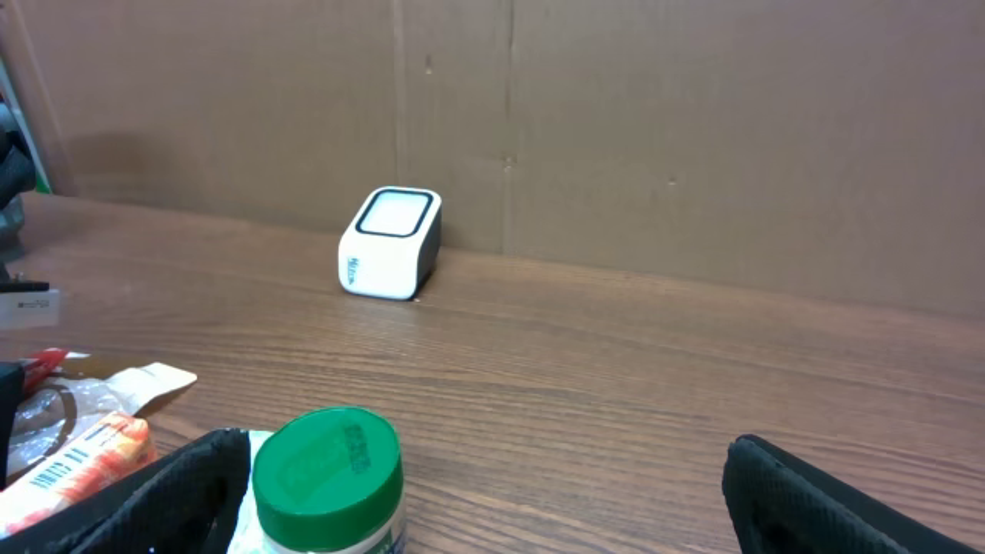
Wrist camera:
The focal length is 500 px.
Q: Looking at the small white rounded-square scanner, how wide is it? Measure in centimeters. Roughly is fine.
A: The small white rounded-square scanner: about 11 cm.
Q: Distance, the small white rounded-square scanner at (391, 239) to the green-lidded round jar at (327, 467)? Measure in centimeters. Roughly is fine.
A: I'd say 33 cm.
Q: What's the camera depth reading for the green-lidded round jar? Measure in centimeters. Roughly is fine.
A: Close to 22 cm.
